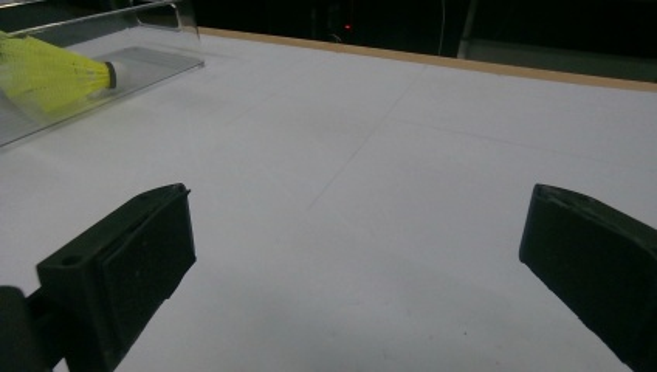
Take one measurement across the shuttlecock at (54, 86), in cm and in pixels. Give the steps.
Actual span: about 5.6 cm
Edges: (46, 114), (65, 50)
Apparent span = sqrt((65 - 46)^2 + (114 - 50)^2) = 67 px
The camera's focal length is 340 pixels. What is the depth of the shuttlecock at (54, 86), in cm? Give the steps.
Distance from the camera = focal length * actual span / apparent span = 340 * 5.6 / 67 = 28.4 cm
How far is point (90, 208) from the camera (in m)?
0.21
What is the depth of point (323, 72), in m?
0.39
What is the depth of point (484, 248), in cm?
18.2
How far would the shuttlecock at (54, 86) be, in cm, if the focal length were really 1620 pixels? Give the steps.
Distance from the camera = focal length * actual span / apparent span = 1620 * 5.6 / 67 = 135.4 cm
